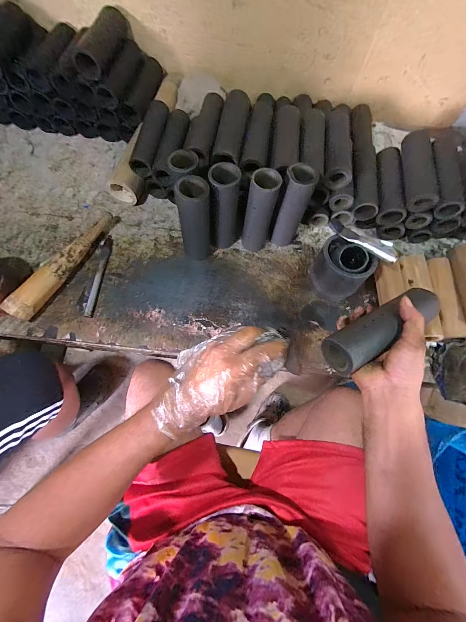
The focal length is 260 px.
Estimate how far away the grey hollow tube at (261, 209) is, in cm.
52.0
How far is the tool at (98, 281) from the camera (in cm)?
54.5
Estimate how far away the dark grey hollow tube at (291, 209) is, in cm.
53.3
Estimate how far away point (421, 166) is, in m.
0.529
